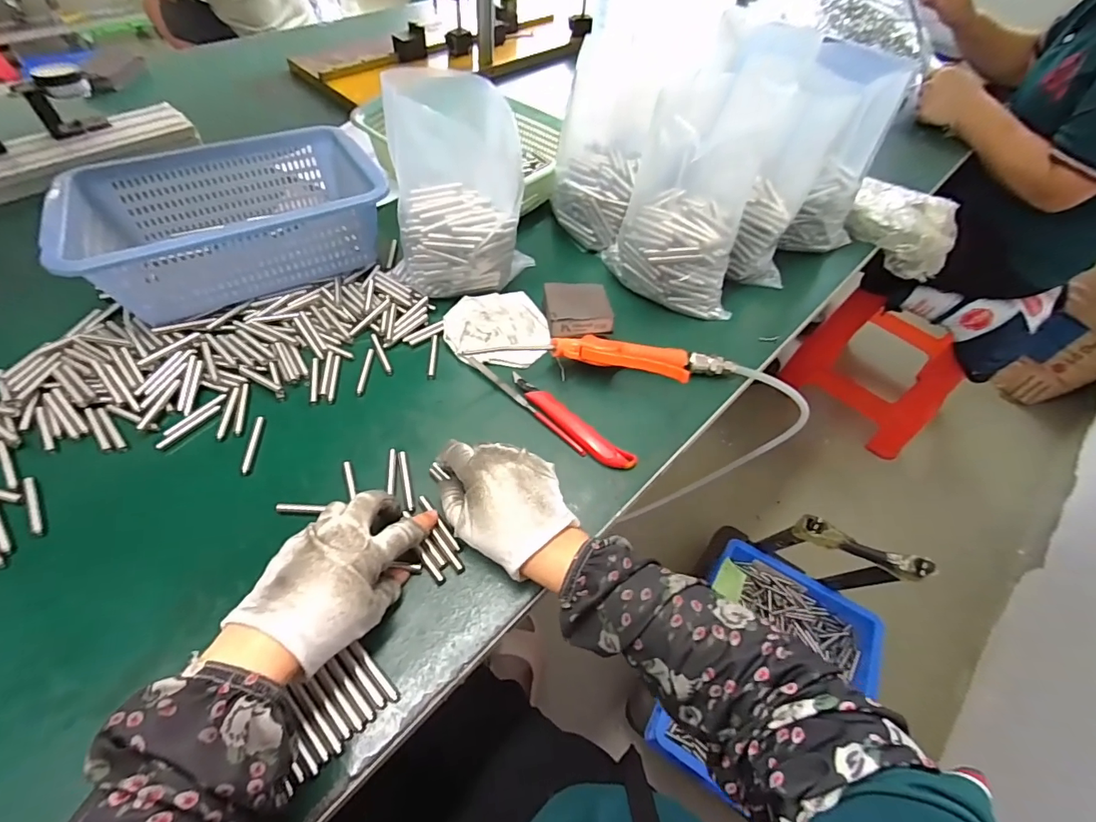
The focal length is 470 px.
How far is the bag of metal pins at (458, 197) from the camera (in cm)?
49.3
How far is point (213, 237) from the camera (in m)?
0.489
